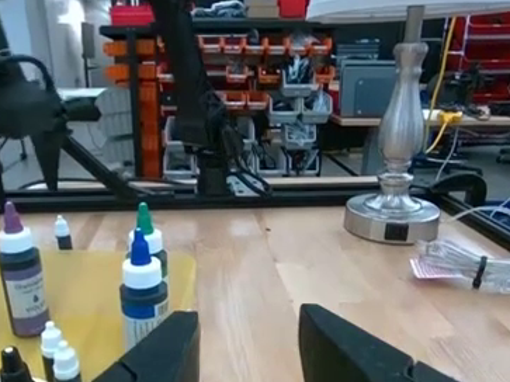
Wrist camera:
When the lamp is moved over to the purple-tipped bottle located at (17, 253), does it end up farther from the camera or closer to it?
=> closer
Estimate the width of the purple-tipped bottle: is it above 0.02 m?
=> yes
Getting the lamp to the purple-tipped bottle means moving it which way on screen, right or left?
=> left
